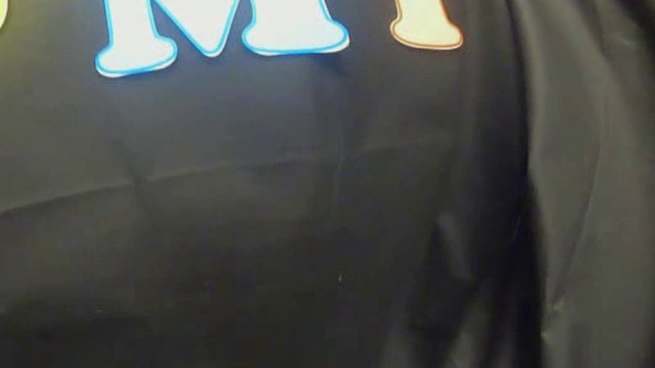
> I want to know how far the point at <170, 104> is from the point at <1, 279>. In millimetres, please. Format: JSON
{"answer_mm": 414}
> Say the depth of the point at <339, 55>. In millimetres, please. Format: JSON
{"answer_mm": 632}
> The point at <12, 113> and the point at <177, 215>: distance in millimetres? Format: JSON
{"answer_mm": 306}
